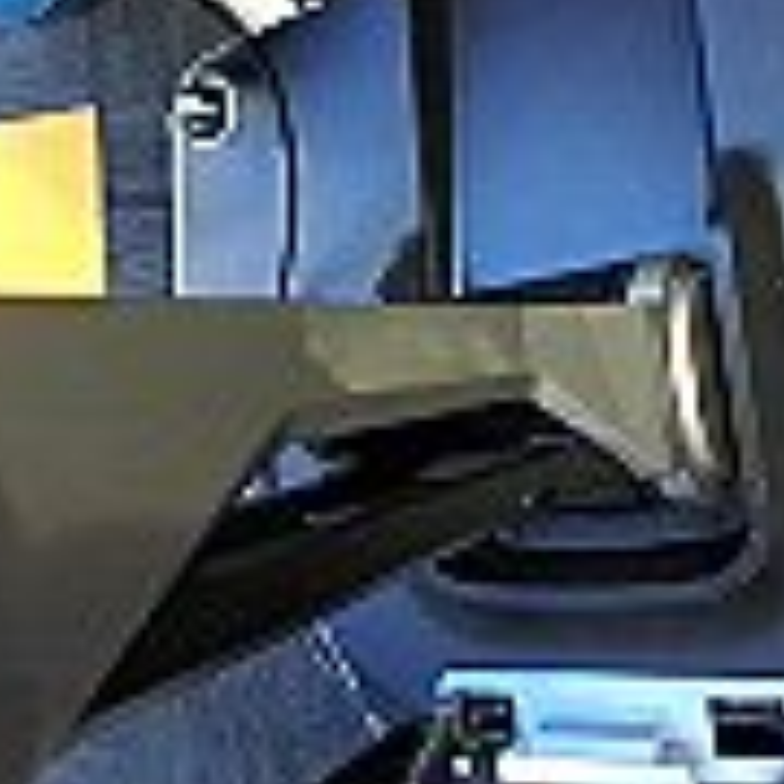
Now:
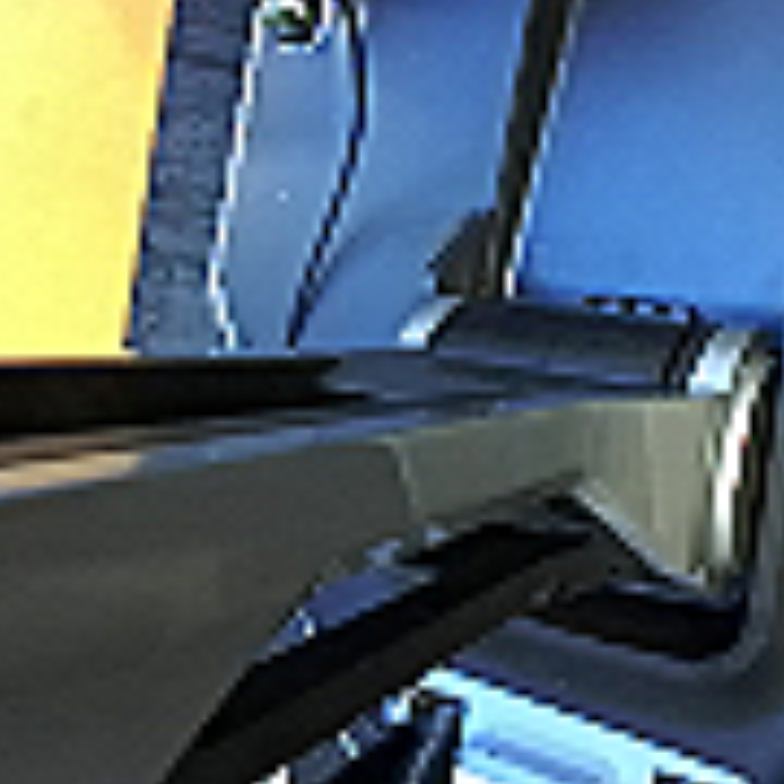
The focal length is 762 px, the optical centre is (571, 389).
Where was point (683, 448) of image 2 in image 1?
[629, 350]
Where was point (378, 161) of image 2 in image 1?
[315, 221]
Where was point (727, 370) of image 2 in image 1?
[657, 283]
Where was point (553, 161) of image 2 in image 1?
[470, 180]
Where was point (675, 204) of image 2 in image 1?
[586, 179]
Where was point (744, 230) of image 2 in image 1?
[653, 183]
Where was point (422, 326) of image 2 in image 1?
hidden
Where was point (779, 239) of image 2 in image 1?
[686, 181]
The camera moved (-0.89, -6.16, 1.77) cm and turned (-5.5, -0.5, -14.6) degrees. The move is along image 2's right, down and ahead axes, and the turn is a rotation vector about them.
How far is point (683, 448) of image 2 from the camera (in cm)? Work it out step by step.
Same point in image 1: (629, 350)
Lens distortion: small
With the camera's turn undone = (629, 350) rotated by (5.5, 0.5, 14.6) degrees = (654, 294)
Parallax in y = 294 - 448 = -154 px
Pixels from centre = 294 - 389 = -95 px
Depth = (focal length × move down - pixels from centre × move ahead) / parallax = (762 × (-6.16) - (-95) × 1.77) / (-154) = (-4693.92 - (-168.15)) / (-154) = -4525.77 / (-154) = 29.4 cm
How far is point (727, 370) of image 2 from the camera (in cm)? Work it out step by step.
Same point in image 1: (657, 283)
Lens distortion: small
With the camera's turn undone = (657, 283) rotated by (5.5, 0.5, 14.6) degrees = (699, 234)
Parallax in y = 234 - 370 = -136 px
Pixels from centre = 234 - 389 = -155 px
Depth = (focal length × move down - pixels from centre × move ahead) / parallax = (762 × (-6.16) - (-155) × 1.77) / (-136) = (-4693.92 - (-274.35)) / (-136) = -4419.57 / (-136) = 32.5 cm
